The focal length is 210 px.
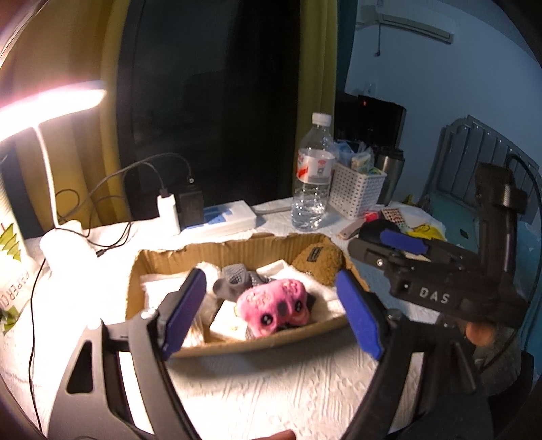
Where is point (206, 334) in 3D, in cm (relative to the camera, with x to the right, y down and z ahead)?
(-7.1, 12.9, 19.8)

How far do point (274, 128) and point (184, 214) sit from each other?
0.770 m

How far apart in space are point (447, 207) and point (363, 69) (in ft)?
5.025

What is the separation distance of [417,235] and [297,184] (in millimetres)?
277

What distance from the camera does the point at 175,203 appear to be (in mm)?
310

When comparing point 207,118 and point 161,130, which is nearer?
point 161,130

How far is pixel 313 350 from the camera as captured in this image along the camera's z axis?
20.7 centimetres

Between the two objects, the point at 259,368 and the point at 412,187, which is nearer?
the point at 259,368

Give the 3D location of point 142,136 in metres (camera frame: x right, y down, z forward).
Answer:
(-0.427, -0.277, 0.562)

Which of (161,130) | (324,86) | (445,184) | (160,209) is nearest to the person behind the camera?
(160,209)

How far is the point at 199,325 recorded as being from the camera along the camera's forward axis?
0.624 ft

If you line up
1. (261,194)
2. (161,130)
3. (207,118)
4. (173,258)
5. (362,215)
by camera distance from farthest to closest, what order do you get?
(261,194) → (207,118) → (161,130) → (362,215) → (173,258)

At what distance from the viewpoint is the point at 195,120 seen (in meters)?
0.677

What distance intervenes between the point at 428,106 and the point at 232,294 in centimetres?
219.1

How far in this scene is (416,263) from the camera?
112mm

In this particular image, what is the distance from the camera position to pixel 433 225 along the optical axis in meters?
0.384

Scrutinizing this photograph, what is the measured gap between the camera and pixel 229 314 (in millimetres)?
213

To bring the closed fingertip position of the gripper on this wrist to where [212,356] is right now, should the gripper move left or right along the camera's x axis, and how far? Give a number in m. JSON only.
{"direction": "left", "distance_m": 0.063}

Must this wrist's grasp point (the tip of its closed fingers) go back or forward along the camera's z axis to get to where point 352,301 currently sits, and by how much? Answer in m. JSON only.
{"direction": "back", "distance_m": 0.035}

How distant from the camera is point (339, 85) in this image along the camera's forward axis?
4.139ft

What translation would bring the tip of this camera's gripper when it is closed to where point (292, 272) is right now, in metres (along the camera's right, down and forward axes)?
(0.029, 0.032, 0.123)

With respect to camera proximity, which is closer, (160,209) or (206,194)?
(160,209)

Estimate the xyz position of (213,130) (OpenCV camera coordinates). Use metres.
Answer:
(-0.220, -0.350, 0.752)

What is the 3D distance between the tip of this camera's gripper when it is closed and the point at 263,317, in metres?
0.070

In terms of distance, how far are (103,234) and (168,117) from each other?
0.476 m

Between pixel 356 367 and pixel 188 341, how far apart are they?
0.193 metres

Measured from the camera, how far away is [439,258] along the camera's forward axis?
156 millimetres
